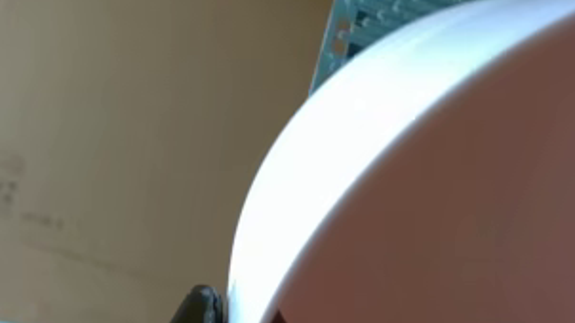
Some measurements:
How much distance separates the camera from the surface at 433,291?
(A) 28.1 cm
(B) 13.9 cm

(B) 13.9 cm

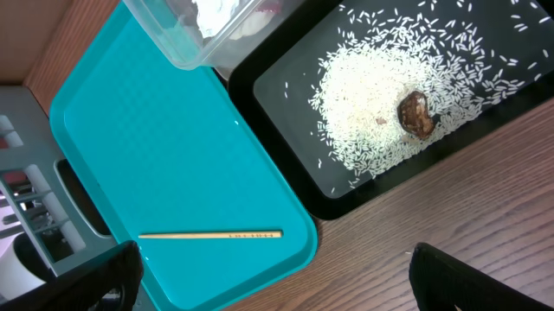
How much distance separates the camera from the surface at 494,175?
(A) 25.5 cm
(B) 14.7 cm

(A) 25.5 cm

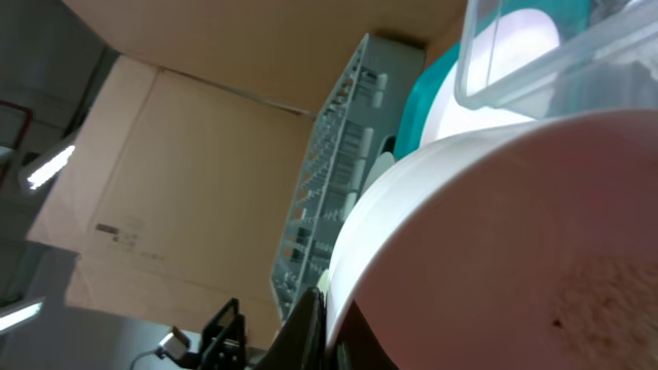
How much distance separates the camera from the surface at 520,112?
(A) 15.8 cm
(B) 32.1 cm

(A) 15.8 cm

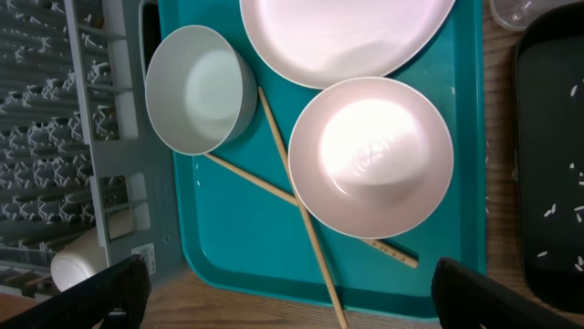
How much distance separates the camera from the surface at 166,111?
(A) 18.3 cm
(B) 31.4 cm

(B) 31.4 cm

